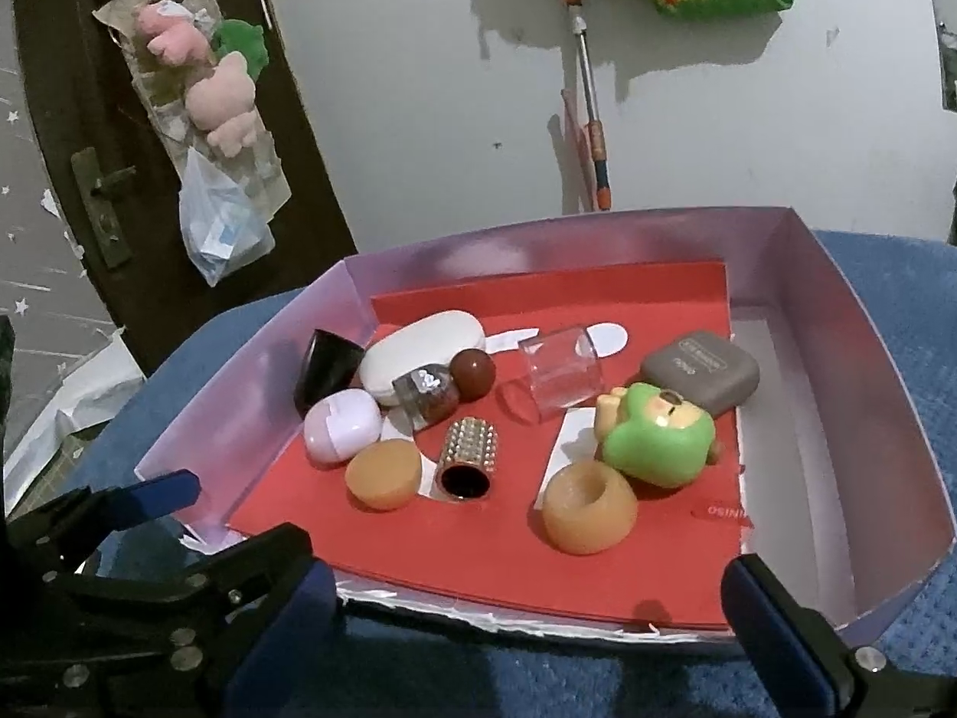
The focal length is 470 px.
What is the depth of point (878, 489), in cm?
11.9
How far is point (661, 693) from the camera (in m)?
0.13
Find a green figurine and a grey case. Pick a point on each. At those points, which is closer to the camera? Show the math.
Green figurine: at (654, 437), depth ≈ 16.2 cm
Grey case: at (706, 368), depth ≈ 20.3 cm
Compare the depths: 16.2 < 20.3
Answer: green figurine
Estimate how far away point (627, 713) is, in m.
0.12
